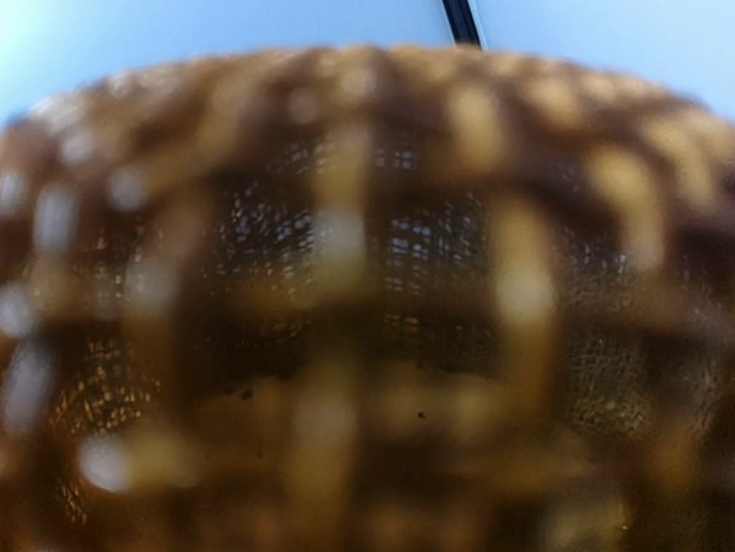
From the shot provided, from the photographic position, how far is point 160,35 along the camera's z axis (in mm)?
566

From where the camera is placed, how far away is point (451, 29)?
2.400 feet

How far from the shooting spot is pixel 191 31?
0.580m

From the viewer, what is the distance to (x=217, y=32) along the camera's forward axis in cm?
59.5

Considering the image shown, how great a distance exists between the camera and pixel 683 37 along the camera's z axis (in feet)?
1.365

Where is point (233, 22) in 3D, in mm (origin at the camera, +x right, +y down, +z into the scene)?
(-182, -344, 600)

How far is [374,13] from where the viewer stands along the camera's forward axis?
2.215ft

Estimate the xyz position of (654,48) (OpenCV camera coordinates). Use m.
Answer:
(0.325, -0.255, 0.458)

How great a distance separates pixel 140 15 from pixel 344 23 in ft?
0.958

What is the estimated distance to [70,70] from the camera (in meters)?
0.529

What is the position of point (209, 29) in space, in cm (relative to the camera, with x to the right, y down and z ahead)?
(-21.2, -33.0, 59.0)

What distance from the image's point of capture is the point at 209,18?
0.584 meters

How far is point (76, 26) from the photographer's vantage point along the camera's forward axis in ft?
1.688
